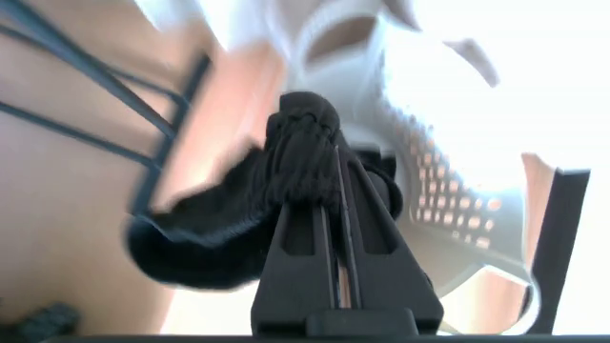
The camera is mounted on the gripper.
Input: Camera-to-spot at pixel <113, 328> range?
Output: Approximately 0.669 m.
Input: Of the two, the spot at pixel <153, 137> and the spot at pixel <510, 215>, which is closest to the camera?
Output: The spot at pixel <510, 215>.
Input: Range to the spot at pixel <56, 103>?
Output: Approximately 0.701 m.
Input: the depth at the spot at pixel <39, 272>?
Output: Approximately 0.661 m.
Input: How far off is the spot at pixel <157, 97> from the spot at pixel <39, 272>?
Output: Approximately 0.456 m.
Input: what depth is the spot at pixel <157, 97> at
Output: Approximately 0.729 m.
